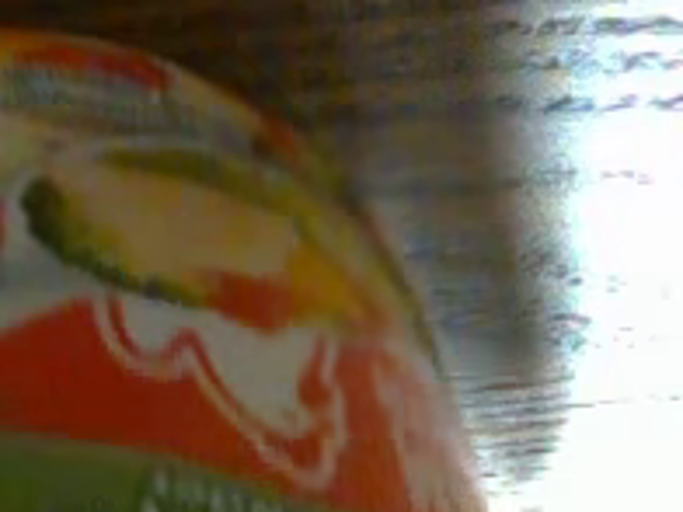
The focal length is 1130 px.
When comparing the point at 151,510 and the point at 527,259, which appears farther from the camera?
the point at 527,259

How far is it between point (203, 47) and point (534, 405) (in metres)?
0.05

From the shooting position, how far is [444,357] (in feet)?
0.33

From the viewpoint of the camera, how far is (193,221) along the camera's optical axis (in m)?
0.07

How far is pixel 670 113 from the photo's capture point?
91mm

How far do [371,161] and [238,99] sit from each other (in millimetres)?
12

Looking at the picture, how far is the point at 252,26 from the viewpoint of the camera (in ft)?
0.26

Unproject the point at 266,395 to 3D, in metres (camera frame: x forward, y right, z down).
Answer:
(0.061, -0.004, 0.007)

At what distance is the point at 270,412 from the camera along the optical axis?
0.06 m

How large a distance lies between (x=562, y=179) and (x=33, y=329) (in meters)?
0.05

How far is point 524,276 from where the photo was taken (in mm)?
97

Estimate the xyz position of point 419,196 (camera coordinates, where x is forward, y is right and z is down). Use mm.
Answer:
(91, 5, -4)

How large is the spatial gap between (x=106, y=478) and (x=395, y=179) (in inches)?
1.72

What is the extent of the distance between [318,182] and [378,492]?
2.7cm

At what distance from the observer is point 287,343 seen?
6.5cm

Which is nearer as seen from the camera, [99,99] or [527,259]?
[99,99]

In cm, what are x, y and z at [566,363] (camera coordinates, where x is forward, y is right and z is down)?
(10.4, 1.8, 0.9)

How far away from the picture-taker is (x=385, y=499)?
62 mm

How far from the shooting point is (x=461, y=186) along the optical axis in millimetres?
91

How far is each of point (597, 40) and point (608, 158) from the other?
0.40 inches
